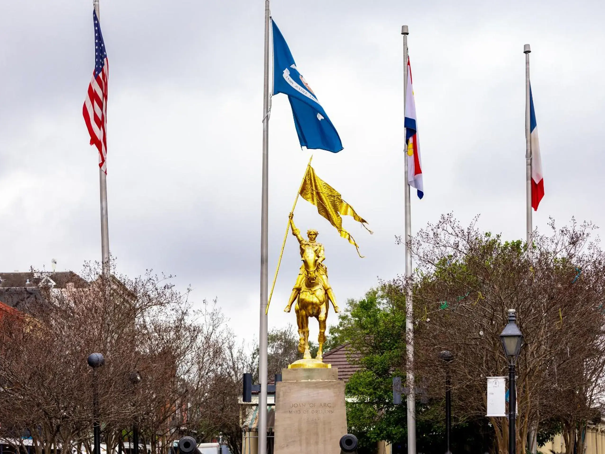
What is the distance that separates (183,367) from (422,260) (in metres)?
18.4

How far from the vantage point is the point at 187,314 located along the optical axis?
44.1 m

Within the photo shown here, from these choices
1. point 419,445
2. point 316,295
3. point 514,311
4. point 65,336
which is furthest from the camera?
point 419,445

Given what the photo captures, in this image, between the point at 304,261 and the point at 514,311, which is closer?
the point at 514,311

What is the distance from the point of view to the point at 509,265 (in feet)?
102

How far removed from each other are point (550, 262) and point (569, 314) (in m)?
1.66

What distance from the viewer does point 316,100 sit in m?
29.4

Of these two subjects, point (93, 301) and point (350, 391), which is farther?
point (350, 391)

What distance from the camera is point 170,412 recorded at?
4288 cm

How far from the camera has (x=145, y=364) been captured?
36.2 metres

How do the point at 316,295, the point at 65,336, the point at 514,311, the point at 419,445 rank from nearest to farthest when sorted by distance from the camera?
the point at 514,311, the point at 316,295, the point at 65,336, the point at 419,445

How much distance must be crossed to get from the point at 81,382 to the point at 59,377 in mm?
657

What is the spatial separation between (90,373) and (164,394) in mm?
6761

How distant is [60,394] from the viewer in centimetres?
2967

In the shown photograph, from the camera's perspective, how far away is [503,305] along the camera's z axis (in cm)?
2964

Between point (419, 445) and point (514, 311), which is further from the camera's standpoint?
point (419, 445)

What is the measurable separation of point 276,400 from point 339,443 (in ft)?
9.37

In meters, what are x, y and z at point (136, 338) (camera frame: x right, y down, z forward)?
(-5.69, 3.83, 36.07)

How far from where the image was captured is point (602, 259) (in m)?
36.0

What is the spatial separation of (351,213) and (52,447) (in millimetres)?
13384

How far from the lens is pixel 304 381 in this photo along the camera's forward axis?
27.3 metres

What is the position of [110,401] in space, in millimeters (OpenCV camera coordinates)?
(-5651, 5122, 30971)

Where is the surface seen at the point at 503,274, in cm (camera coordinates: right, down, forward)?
(581, 137, 3047)
